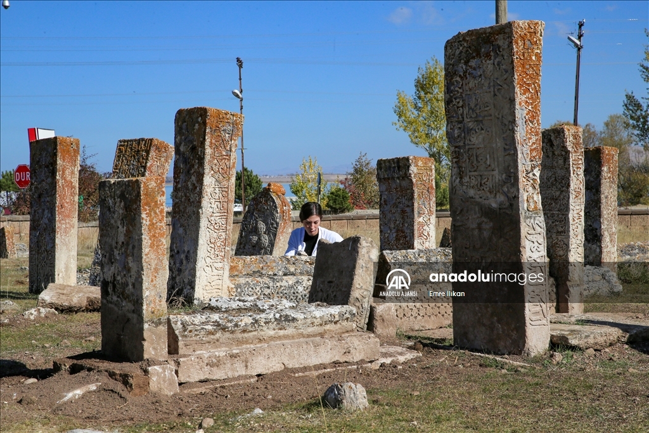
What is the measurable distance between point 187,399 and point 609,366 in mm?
3761

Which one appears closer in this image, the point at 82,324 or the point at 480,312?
the point at 480,312

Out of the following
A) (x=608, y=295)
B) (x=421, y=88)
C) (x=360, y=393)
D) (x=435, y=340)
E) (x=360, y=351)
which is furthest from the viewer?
(x=421, y=88)

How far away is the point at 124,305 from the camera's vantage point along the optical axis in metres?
5.20

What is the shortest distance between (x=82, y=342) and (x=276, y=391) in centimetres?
342

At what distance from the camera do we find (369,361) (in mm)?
6059

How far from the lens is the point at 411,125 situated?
39.3m

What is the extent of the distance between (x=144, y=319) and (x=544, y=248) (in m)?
3.70

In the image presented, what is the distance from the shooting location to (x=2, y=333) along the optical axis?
318 inches

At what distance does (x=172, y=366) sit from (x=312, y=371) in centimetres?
124

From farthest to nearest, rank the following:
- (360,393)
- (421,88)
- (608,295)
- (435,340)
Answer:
(421,88) → (608,295) → (435,340) → (360,393)

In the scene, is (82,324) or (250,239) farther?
(250,239)

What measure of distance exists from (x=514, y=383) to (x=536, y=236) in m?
1.51

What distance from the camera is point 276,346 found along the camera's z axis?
18.3 ft

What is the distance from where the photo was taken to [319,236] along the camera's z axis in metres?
9.25

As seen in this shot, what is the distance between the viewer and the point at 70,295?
31.7 feet

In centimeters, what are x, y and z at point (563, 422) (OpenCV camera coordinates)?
(154, 133, 425)

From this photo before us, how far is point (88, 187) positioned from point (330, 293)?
26810 mm

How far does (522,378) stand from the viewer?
544 centimetres

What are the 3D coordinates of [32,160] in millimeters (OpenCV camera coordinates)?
(-5339, -1018, 11992)

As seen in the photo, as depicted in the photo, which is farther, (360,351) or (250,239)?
(250,239)

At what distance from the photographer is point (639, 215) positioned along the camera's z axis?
72.5 feet

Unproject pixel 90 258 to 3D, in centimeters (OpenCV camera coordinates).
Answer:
(-658, 118, 1850)
